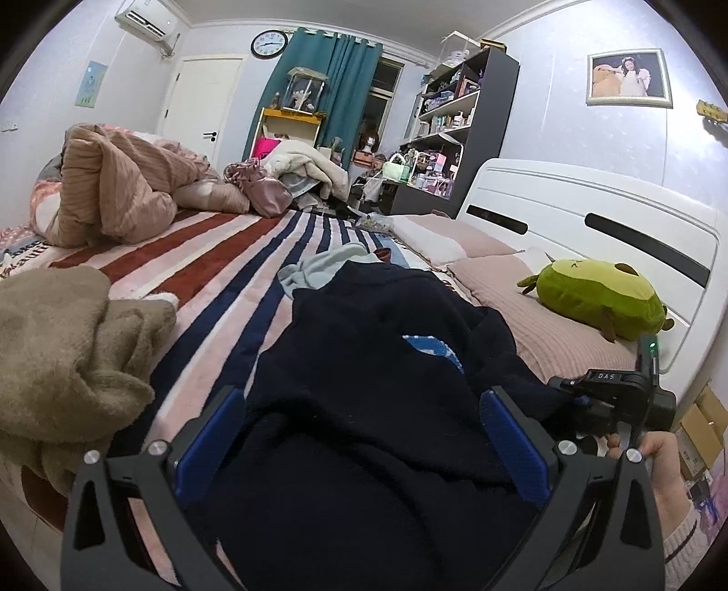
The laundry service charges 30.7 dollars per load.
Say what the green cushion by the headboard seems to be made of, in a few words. Soft plush fabric
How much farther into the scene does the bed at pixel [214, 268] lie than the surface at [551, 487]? It's 44.4 cm farther away.
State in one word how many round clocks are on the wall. One
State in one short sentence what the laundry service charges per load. The laundry service charges 30.7 dollars per load.
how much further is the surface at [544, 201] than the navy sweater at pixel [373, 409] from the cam Close to 69.4 cm.
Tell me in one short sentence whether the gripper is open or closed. The gripper is open.
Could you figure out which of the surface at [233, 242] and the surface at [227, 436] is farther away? Probably the surface at [233, 242].
